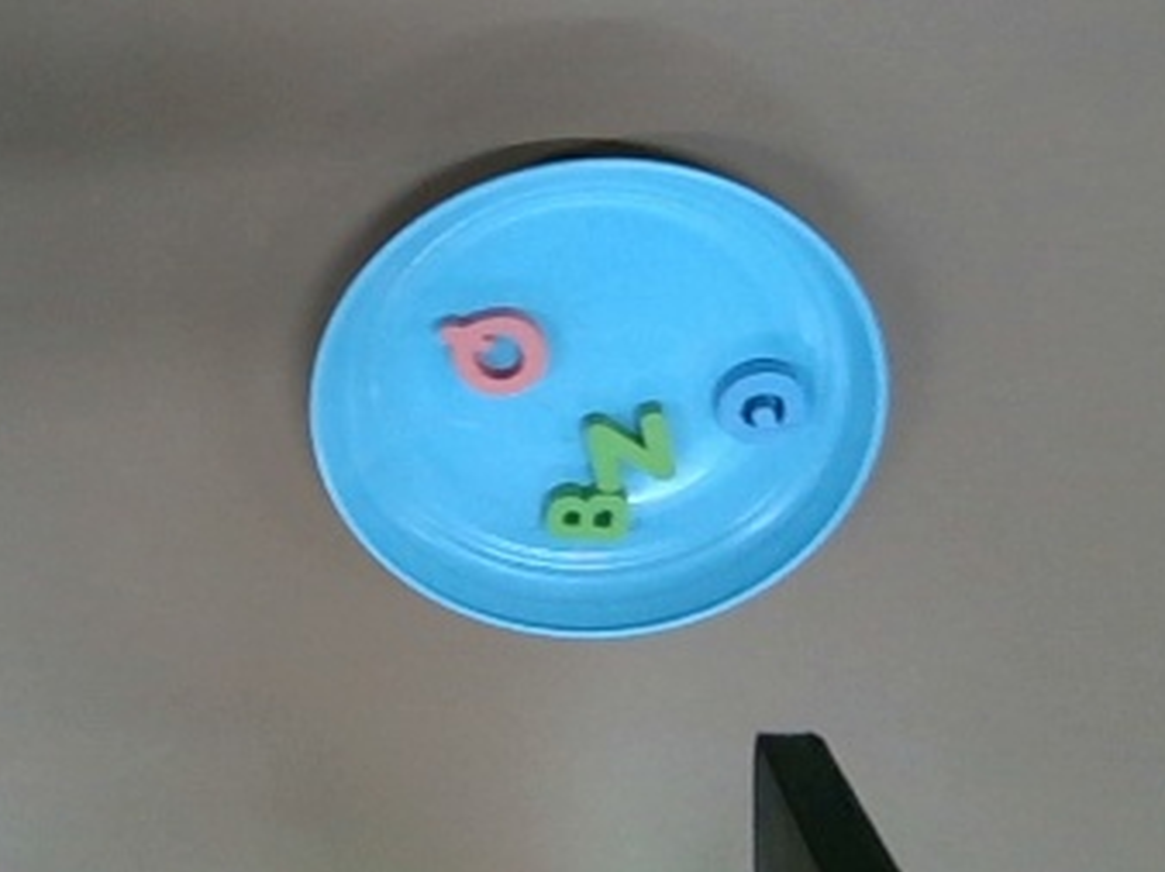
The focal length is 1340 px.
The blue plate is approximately 0.199 metres in width.
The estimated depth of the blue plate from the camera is 0.483 metres.
